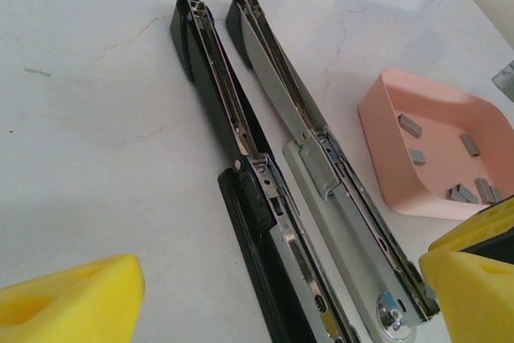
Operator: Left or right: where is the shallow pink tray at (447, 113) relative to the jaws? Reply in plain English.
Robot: Right.
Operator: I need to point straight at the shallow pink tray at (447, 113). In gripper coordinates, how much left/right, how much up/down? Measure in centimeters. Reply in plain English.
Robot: It's 17.3 cm right and 6.3 cm down.
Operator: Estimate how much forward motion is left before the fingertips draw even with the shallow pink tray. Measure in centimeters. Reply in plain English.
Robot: Roughly 28.2 cm ahead of the tips.
